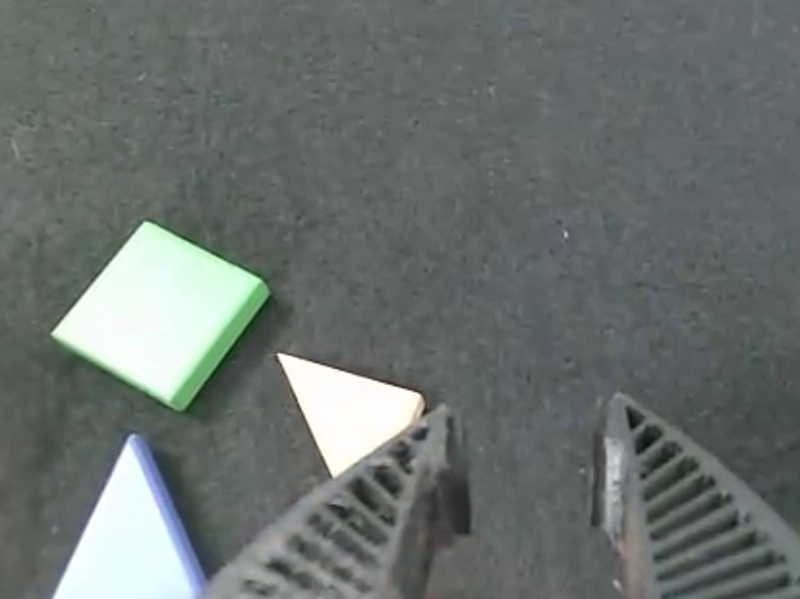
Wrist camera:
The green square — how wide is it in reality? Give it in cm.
3.7
